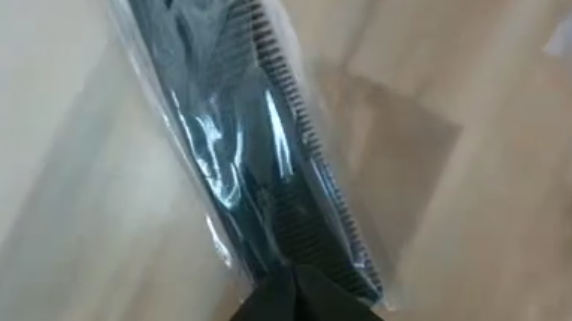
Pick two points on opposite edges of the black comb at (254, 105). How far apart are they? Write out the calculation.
Physical span ≈ 3.0 cm
Edges: (178, 137), (299, 87)
Span in the image = √((299 - 178)² + (137 - 87)²) = 131 px
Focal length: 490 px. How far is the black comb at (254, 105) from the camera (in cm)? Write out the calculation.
Depth = focal length × physical span / span in the image = 490 × 3.0 / 131 = 11.2 cm
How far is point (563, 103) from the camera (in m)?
0.110
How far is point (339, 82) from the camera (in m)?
0.111
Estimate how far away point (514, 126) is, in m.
0.110
